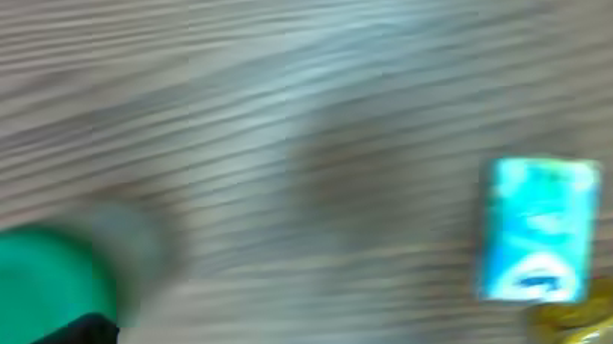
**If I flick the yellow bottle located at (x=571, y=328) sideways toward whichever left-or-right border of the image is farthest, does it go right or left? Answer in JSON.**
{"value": "left"}

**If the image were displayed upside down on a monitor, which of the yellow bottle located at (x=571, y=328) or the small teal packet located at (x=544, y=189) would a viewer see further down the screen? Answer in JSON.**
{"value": "the small teal packet"}

